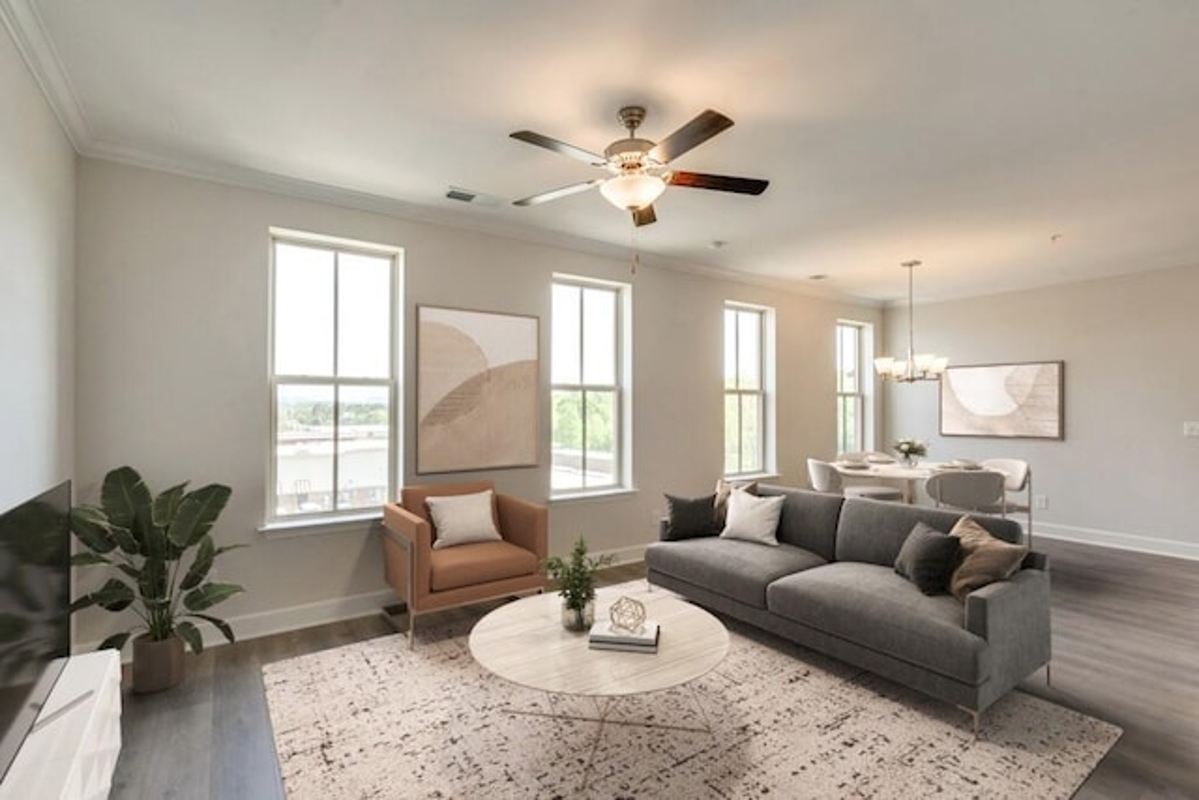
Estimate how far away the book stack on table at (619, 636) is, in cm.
243.9
